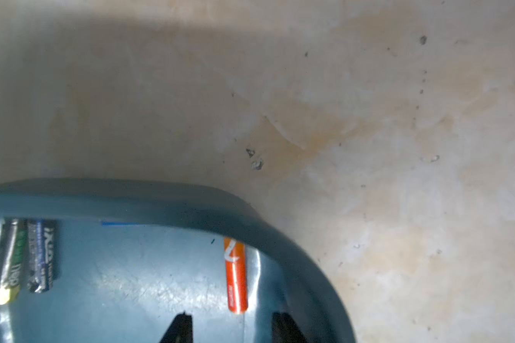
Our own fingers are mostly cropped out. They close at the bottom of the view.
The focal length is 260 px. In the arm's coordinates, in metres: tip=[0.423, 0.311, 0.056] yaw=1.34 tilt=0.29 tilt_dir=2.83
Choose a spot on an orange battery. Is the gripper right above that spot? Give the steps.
Orange battery: pixel (234, 255)
Where the gripper would land: (228, 284)
Error right in the image ≈ 0.003 m
Error up in the image ≈ 0.014 m
Image right, in the arm's axes = (cos(yaw), sin(yaw)) = (cos(1.34), sin(1.34)) = (0.229, 0.973)
Image up, in the arm's axes = (-sin(yaw), cos(yaw)) = (-0.973, 0.229)
Move = error right × image right + error up × image up = 0.003 × (0.229, 0.973) + 0.014 × (-0.973, 0.229) = (-0.013, 0.006) m
Target = tip + move = (0.423, 0.311) + (-0.013, 0.006) = (0.410, 0.317) m
Distance to move = √((-0.013)² + 0.006²) = 0.014 m
Lined up (within 0.02 m)? 0.014 < 0.02, so yes
